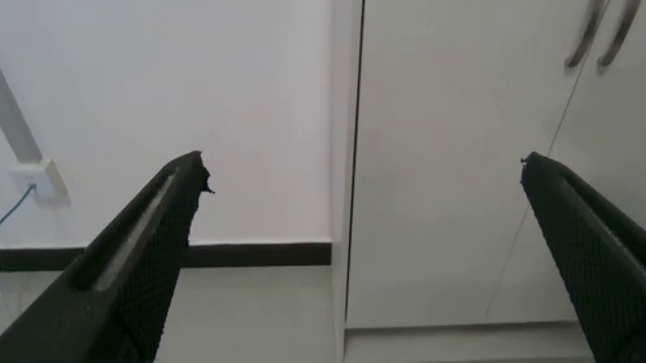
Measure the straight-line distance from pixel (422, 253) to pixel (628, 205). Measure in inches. 9.7 in
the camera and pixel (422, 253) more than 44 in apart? no
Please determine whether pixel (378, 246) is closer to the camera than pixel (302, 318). yes
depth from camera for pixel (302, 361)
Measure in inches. 27.2 in
